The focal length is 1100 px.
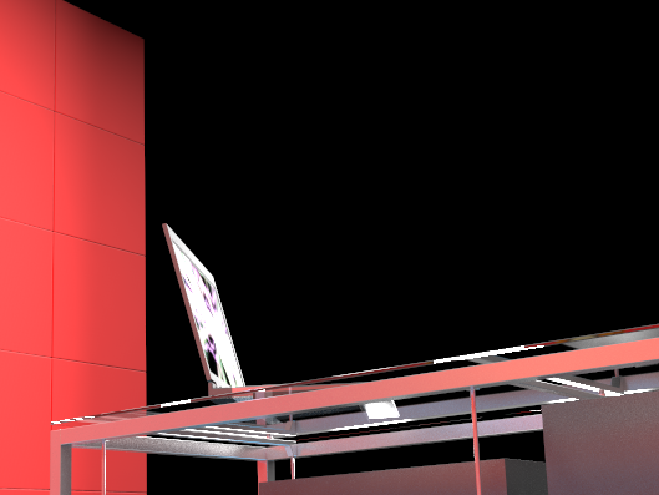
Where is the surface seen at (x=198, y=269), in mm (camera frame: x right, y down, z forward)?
(-227, 40, 1926)

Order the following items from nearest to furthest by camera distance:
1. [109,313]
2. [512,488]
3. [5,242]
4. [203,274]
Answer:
[512,488] < [203,274] < [5,242] < [109,313]

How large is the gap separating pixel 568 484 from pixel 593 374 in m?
0.18

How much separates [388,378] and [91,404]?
9.94 feet

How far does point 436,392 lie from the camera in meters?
1.39

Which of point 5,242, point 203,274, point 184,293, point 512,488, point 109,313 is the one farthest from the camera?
point 109,313

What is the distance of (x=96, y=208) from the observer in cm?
455

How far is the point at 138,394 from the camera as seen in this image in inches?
178

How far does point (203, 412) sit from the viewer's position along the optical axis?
1613 mm

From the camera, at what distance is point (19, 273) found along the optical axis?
13.7 feet

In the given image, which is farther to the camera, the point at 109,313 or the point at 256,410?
the point at 109,313

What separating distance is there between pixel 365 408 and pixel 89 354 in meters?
2.78

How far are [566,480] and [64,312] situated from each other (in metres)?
3.18

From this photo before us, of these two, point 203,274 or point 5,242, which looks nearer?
point 203,274

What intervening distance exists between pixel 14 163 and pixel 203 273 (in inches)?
99.3

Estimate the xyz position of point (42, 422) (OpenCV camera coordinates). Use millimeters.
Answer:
(-1071, 653, 4106)

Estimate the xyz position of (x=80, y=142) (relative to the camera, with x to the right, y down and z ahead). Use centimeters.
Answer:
(-101, -42, 456)

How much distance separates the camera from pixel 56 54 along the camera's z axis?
4555 millimetres

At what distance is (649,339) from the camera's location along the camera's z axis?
1.23 meters

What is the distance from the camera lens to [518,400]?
176 cm

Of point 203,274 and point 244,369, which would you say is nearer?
point 203,274

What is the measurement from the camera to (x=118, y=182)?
4691 millimetres

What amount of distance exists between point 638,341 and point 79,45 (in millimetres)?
3817
